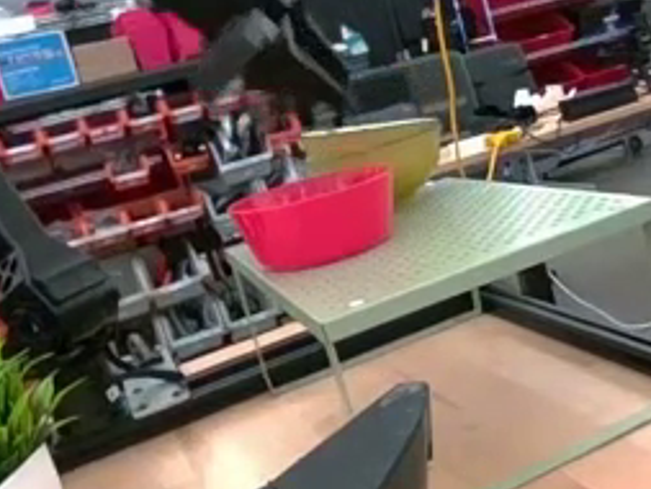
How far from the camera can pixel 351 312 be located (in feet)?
1.435

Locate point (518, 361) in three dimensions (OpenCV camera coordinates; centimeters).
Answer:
(15.4, 9.3, 64.9)

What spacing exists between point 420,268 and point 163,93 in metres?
1.913

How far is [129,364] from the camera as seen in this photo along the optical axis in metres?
0.780

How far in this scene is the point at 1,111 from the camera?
218.0 centimetres

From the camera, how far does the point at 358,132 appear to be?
0.671m

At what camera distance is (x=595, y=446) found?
48.9cm

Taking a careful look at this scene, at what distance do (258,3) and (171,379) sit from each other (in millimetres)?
354

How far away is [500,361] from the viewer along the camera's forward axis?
661mm

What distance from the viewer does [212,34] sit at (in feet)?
1.958

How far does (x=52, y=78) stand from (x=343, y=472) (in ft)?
7.470

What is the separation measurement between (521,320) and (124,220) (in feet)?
5.678

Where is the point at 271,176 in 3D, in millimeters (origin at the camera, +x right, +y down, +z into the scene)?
(-135, -183, 2329)

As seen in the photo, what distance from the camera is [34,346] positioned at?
720 mm

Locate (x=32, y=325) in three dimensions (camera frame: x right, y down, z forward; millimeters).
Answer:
(-229, 66, 714)

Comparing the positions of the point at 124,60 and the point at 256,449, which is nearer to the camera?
the point at 256,449

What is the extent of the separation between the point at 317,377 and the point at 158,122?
164.5cm

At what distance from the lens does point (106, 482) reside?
0.675 meters

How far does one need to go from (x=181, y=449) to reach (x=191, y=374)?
0.374 feet
